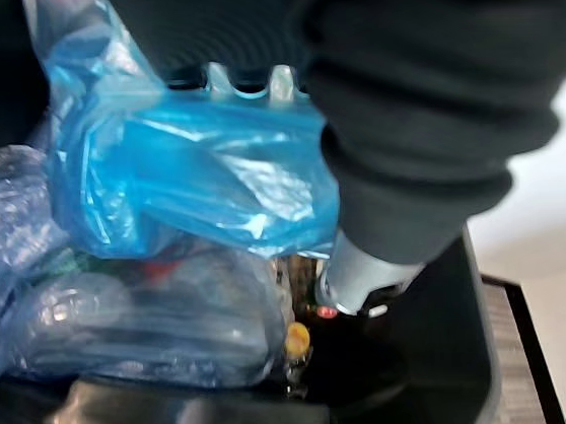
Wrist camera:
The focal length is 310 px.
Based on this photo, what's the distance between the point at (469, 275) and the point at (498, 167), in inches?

Close to 7.3 in.

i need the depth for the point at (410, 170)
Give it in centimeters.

It's 6.0 cm away.

